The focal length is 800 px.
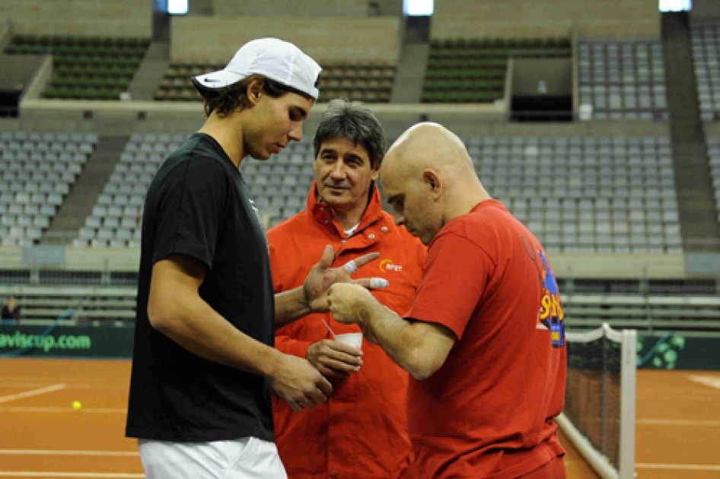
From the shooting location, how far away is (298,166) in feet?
73.5

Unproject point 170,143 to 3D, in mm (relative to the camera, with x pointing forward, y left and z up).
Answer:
(23312, 5544, 2811)

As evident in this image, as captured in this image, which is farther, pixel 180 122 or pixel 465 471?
pixel 180 122

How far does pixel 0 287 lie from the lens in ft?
61.0

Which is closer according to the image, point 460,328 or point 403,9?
point 460,328

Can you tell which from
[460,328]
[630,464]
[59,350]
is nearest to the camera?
[460,328]

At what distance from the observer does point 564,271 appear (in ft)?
59.3

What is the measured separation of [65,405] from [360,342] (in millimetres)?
9749

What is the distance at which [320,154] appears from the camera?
3.47m

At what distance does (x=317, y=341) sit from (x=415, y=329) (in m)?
0.79

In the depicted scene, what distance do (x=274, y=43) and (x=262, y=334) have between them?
88 cm

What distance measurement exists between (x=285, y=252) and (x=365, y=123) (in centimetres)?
64

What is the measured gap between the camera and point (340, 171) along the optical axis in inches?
133

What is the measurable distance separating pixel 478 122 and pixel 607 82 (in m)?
4.72

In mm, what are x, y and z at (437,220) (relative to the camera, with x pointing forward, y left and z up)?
(2551, -247, 62)

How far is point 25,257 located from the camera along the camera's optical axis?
1869cm

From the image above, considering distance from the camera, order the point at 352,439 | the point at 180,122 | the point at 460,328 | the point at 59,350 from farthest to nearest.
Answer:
the point at 180,122 → the point at 59,350 → the point at 352,439 → the point at 460,328

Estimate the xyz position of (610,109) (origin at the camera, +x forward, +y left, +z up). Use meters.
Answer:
(23.72, -7.43, 3.88)

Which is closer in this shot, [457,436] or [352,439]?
[457,436]

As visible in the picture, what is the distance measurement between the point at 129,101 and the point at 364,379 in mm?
23899

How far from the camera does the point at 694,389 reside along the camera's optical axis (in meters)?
14.0

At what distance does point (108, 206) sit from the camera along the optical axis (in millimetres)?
21078

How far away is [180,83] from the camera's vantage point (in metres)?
26.2
